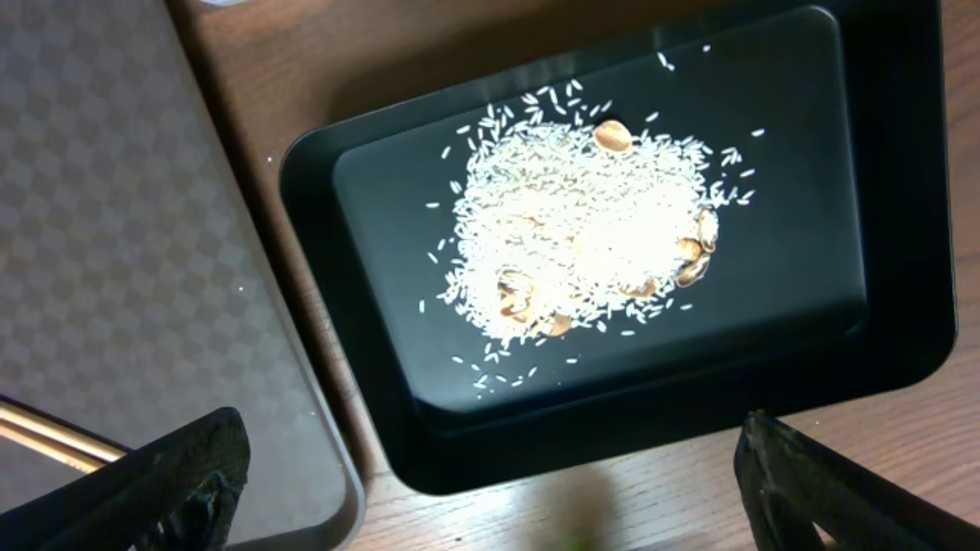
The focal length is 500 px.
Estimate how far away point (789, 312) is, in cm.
25.9
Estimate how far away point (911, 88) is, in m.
0.20
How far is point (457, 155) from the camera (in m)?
0.24
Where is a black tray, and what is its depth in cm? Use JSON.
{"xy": [818, 326], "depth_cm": 26.1}
